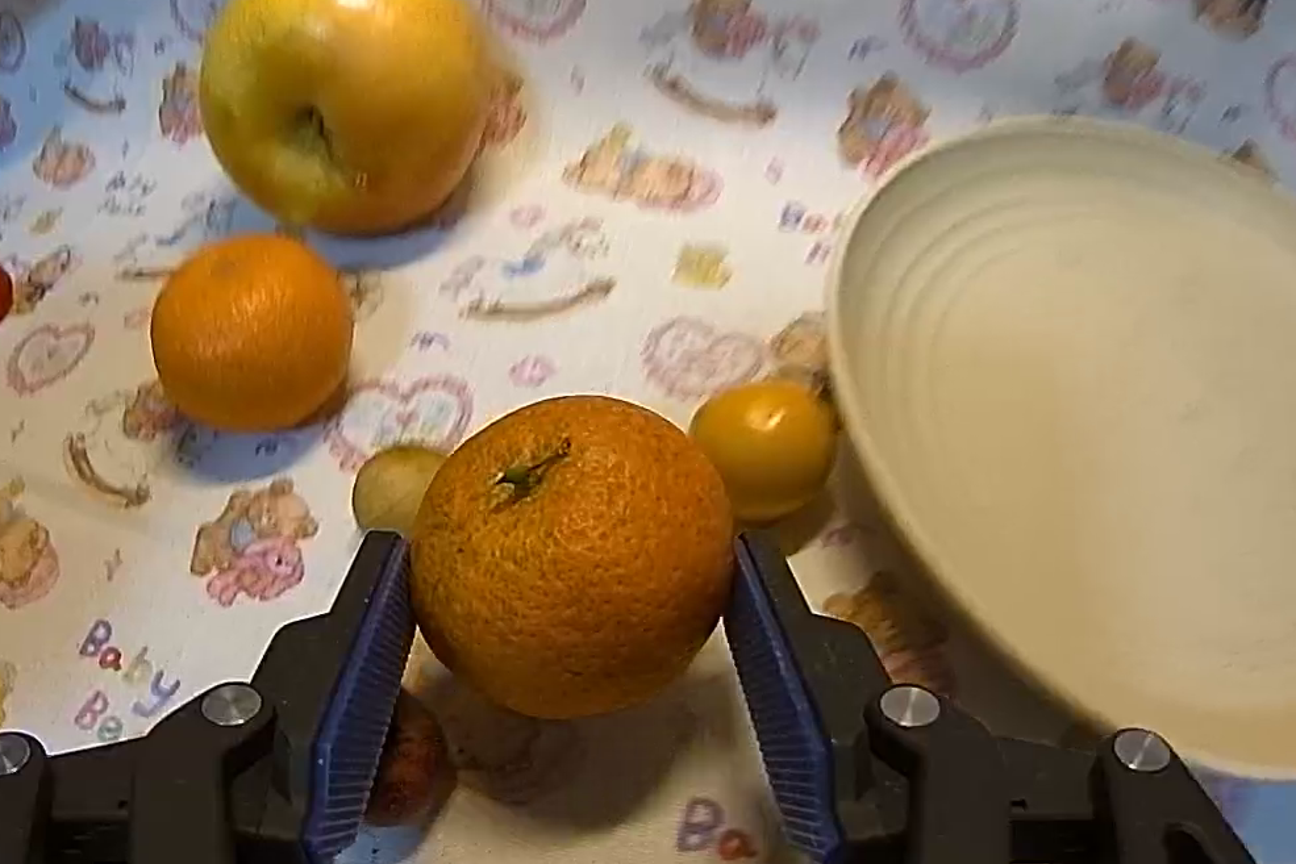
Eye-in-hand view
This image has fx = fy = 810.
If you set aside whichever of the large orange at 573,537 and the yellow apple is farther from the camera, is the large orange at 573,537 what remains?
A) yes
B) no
A
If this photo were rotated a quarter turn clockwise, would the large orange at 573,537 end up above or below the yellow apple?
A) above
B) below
B
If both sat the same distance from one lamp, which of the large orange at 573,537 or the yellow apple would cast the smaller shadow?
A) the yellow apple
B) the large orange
B
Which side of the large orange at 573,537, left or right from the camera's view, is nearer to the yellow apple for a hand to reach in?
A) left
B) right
A
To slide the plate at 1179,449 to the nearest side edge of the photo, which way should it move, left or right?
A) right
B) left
A
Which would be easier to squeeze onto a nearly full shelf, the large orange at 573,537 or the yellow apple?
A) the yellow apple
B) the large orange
B
